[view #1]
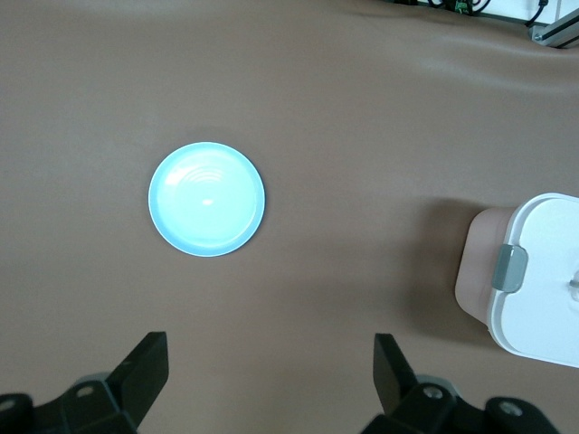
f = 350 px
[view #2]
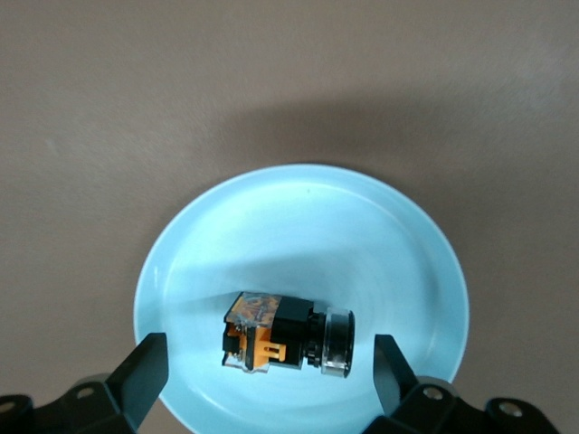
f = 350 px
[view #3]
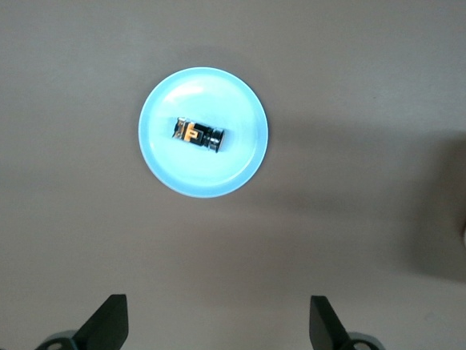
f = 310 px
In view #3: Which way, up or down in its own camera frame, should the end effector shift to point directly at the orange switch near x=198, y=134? Go up.
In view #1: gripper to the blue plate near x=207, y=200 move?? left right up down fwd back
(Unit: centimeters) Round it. To get to the blue plate near x=207, y=200: 13 centimeters left, 6 centimeters up and 42 centimeters forward.
